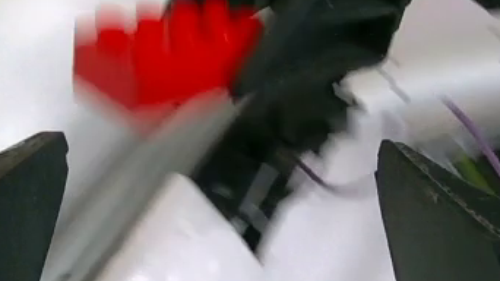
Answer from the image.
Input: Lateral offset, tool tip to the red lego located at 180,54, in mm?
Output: left: 13
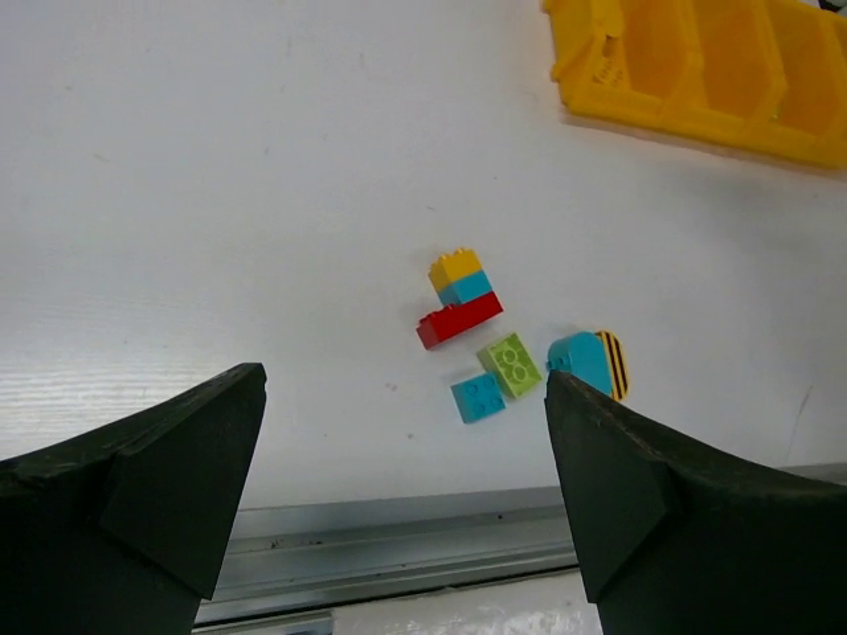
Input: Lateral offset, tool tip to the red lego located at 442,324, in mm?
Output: right: 19
